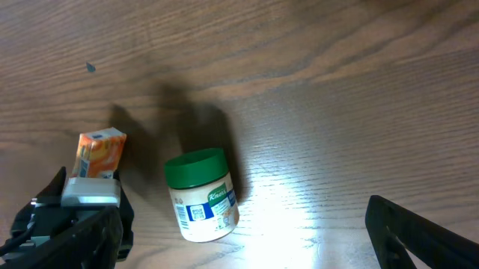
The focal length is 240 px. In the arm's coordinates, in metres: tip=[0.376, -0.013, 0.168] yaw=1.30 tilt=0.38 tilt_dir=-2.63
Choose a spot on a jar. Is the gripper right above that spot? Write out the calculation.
Jar: at (197, 172)
Going straight down, the gripper lands at: (282, 140)
Gap right in the picture: about -0.073 m
Gap up in the picture: about -0.024 m
Picture right, in the arm's axes = (cos(yaw), sin(yaw)) = (cos(1.30), sin(1.30)) = (0.267, 0.964)
Picture up, in the arm's axes = (-sin(yaw), cos(yaw)) = (-0.964, 0.267)
Move = gap right * picture right + gap up * picture up = -0.073 * (0.267, 0.964) + (-0.024) * (-0.964, 0.267) = (0.004, -0.077) m
New position = tip + move = (0.376, -0.013) + (0.004, -0.077) = (0.380, -0.090) m
Length of the move = sqrt(0.004^2 + (-0.077)^2) = 0.077 m
Lined up (within 0.02 m)? 0.077 >= 0.02, so no
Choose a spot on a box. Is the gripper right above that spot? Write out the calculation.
Box: at (102, 143)
Going straight down, the gripper lands at: (282, 140)
Gap right in the picture: about -0.203 m
Gap up in the picture: about -0.008 m
Picture right, in the arm's axes = (cos(yaw), sin(yaw)) = (cos(1.30), sin(1.30)) = (0.267, 0.964)
Picture up, in the arm's axes = (-sin(yaw), cos(yaw)) = (-0.964, 0.267)
Move = gap right * picture right + gap up * picture up = -0.203 * (0.267, 0.964) + (-0.008) * (-0.964, 0.267) = (-0.046, -0.198) m
New position = tip + move = (0.376, -0.013) + (-0.046, -0.198) = (0.330, -0.211) m
Length of the move = sqrt((-0.046)^2 + (-0.198)^2) = 0.203 m
Lined up (within 0.02 m)? 0.203 >= 0.02, so no
